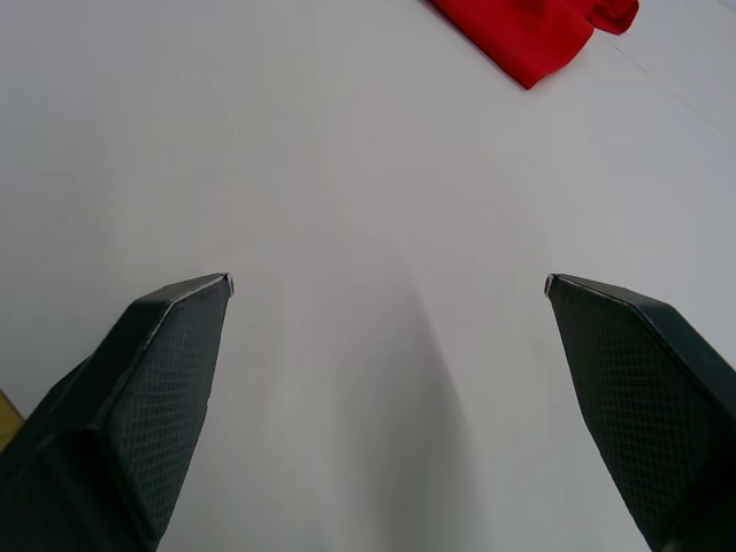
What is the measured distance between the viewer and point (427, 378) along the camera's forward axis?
0.119m

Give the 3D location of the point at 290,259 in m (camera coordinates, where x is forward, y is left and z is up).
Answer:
(0.123, 0.021, 0.004)

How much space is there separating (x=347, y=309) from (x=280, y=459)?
4.1 centimetres

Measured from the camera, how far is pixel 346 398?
0.110 m

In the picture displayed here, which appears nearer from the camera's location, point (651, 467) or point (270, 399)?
point (651, 467)

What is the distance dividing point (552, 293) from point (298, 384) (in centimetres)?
6.2

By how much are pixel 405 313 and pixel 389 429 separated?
0.106ft

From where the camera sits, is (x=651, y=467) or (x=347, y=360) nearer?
(x=651, y=467)

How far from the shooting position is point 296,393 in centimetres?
10.6

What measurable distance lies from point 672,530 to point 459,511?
5.1cm

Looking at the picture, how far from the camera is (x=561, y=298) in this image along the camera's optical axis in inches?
3.74

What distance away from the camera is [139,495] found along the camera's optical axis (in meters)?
0.060

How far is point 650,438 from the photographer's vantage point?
0.218ft

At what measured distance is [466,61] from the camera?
0.217 metres

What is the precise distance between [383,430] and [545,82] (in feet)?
0.672

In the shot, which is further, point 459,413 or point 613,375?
point 459,413

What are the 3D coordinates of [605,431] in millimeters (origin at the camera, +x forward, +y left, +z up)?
(78, -41, -28)

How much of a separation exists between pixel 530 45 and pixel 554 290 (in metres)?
0.191

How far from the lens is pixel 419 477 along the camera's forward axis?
0.346 feet

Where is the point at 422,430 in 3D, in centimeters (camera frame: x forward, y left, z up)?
(11.1, -1.3, -3.9)

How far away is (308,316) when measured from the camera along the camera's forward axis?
0.116 metres
